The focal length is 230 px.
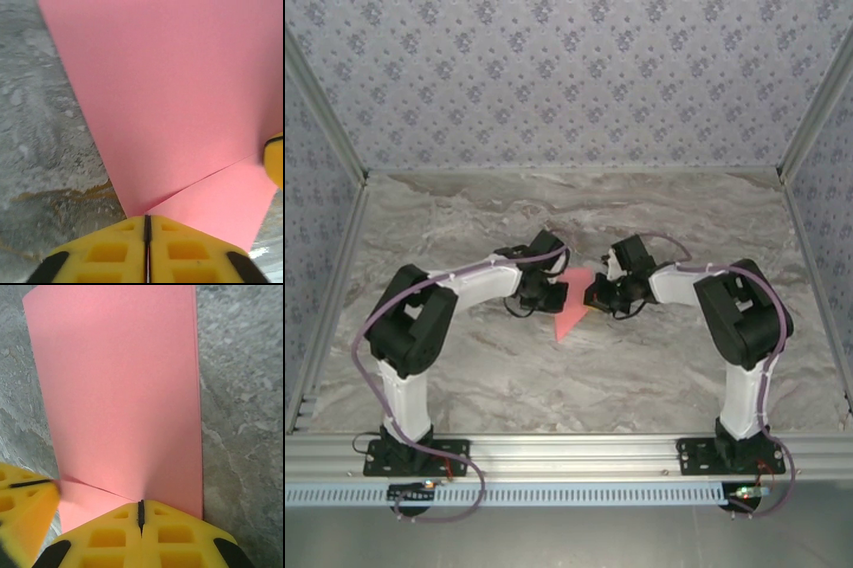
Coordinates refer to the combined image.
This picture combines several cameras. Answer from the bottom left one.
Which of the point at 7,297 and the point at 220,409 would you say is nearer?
the point at 220,409

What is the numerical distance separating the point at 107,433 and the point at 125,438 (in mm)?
11

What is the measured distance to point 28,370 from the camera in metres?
0.138

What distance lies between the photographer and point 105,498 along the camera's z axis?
0.372 feet

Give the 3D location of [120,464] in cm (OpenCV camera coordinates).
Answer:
(-0.9, 1.6, 9.9)

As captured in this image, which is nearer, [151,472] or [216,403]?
[216,403]

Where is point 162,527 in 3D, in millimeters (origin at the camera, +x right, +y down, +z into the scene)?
(6, 31, 70)

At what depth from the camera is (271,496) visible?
61mm

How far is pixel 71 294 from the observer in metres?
0.095

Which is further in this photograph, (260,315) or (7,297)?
(7,297)

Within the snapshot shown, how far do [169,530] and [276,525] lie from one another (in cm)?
3.0

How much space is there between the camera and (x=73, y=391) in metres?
0.110

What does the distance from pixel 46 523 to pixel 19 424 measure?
0.083 meters

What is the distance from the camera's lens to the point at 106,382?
0.093 m

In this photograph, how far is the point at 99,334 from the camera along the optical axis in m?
0.089

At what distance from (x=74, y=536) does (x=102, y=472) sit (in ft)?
0.146

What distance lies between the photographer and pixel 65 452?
0.130 meters
